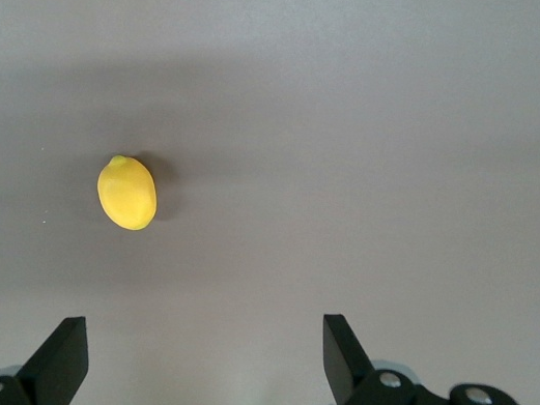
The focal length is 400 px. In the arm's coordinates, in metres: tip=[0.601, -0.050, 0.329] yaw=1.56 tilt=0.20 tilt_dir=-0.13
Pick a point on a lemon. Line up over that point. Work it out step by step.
Lemon: pixel (126, 187)
Where the gripper would land: (226, 139)
Gap right in the image ~ -0.111 m
Gap up in the image ~ -0.042 m
Image right, in the arm's axes = (cos(yaw), sin(yaw)) = (cos(1.56), sin(1.56)) = (0.011, 1.000)
Image up, in the arm's axes = (-sin(yaw), cos(yaw)) = (-1.000, 0.011)
Move = gap right * image right + gap up * image up = -0.111 * (0.011, 1.000) + (-0.042) * (-1.000, 0.011) = (0.041, -0.111) m
Goal = tip + move = (0.601, -0.050) + (0.041, -0.111) = (0.642, -0.161) m
Distance to move = sqrt(0.041**2 + (-0.111)**2) = 0.118 m
Lined up before the move (within 0.02 m)? 0.118 >= 0.02, so no
